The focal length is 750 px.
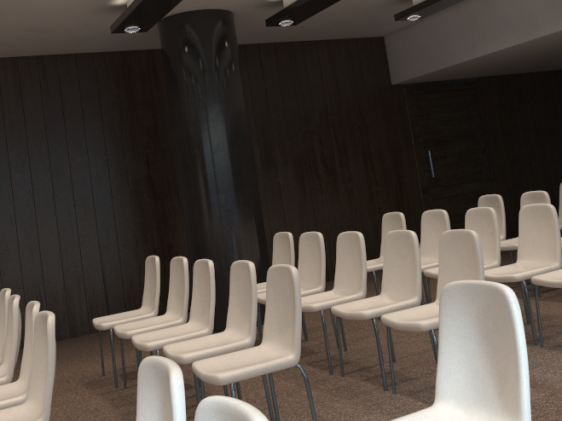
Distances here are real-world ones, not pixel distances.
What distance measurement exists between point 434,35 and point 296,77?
185cm

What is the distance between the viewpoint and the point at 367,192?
10.1m

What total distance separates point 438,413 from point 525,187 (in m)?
9.25

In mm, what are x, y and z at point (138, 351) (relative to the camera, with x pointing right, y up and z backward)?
(-975, -954, -5264)

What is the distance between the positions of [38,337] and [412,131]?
7625 mm

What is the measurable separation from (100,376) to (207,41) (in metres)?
3.26

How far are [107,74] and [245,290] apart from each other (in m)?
4.81

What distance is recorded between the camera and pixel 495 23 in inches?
329

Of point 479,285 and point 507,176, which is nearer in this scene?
point 479,285

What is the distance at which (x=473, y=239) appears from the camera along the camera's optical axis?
14.4 feet

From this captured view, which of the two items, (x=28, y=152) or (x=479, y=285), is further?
(x=28, y=152)

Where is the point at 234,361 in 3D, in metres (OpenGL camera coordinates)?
(-0.24, -0.77, -3.98)

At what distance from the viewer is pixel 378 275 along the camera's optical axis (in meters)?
9.64

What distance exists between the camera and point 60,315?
830cm

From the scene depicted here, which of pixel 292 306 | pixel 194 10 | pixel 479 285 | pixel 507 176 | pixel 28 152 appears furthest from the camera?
pixel 507 176

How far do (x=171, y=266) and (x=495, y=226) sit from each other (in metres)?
2.54

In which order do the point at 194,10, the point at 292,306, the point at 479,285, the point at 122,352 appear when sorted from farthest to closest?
the point at 194,10
the point at 122,352
the point at 292,306
the point at 479,285

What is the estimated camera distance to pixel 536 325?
5.75 meters

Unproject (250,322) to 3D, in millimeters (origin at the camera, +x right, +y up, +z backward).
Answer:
(-179, -643, -4462)

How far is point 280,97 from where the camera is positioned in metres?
9.56

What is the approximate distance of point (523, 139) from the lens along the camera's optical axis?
11340 mm

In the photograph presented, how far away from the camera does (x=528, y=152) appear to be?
37.3ft

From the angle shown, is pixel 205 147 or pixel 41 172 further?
pixel 41 172
